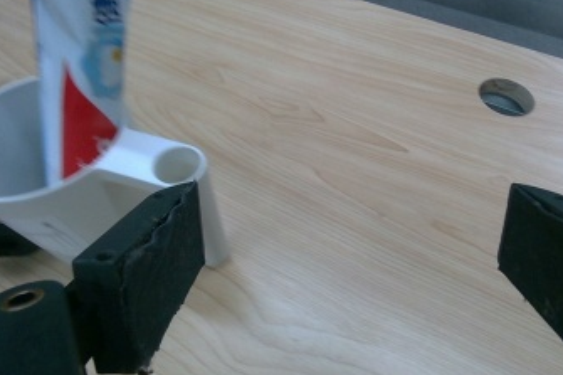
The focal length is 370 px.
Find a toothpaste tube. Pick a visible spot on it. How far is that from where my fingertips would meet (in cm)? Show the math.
Where the fingertips would meet: pixel (347, 197), depth: about 11.2 cm
Toothpaste tube: pixel (79, 2), depth: about 12.3 cm
Ahead = object depth - fingertip depth = 12.3 - 11.2 = 1.1 cm
Right of the fingertips: about -9.0 cm
Down from the fingertips: about -6.5 cm
Straight-line distance = sqrt(ahead^2 + right^2 + down^2) = sqrt(1.1^2 + (-9.0)^2 + (-6.5)^2) = 11.2 cm
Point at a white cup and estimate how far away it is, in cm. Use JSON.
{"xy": [63, 214], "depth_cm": 15.4}
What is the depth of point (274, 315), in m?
0.214
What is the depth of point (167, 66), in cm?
33.6
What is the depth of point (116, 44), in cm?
13.9
